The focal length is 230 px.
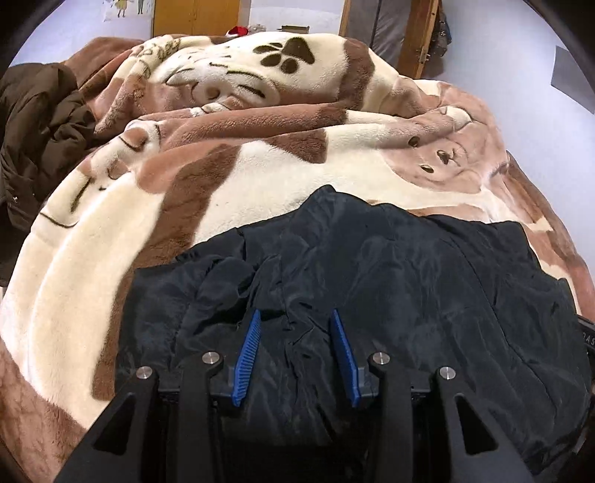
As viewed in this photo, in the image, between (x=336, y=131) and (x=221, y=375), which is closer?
(x=221, y=375)

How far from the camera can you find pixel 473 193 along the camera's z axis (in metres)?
0.286

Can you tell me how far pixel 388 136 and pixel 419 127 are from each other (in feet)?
0.274

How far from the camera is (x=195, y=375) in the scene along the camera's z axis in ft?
0.209

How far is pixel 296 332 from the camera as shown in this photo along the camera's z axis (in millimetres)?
110

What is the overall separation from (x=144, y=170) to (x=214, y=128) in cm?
13.8

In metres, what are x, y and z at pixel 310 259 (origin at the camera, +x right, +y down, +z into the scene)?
(0.010, 0.003, 0.140)

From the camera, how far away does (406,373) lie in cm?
6.4

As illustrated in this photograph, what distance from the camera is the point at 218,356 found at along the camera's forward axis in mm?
73

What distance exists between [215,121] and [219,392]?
38.2 cm

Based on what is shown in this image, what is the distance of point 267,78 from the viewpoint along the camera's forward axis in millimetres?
326

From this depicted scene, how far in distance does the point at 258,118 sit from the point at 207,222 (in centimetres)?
22.9

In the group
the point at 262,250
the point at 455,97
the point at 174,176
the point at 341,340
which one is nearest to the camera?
the point at 341,340

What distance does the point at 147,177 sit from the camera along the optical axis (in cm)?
23.7

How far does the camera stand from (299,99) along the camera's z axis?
1.201 ft

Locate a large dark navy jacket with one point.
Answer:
(391, 282)

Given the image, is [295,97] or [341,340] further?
[295,97]

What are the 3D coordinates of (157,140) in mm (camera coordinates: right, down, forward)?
(-222, -187, 292)

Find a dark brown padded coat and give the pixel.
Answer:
(33, 126)
